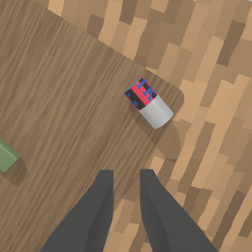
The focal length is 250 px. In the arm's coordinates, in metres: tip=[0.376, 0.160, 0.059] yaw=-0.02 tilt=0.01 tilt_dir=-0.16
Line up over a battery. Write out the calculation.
Battery: pixel (148, 103)
Where the gripper would land: (124, 123)
Offset right in the image ≈ 0.024 m
Offset up in the image ≈ 0.026 m
Image right, in the arm's axes = (cos(yaw), sin(yaw)) = (cos(-0.02), sin(-0.02)) = (1.000, -0.020)
Image up, in the arm's axes = (-sin(yaw), cos(yaw)) = (0.020, 1.000)
Move = offset right × image right + offset up × image up = 0.024 × (1.000, -0.020) + 0.026 × (0.020, 1.000) = (0.025, 0.026) m
Goal = tip + move = (0.376, 0.160) + (0.025, 0.026) = (0.401, 0.186) m
Length of the move = √(0.025² + 0.026²) = 0.036 m
Lined up to begin with (within 0.02 m)? 0.036 ≥ 0.02, so no
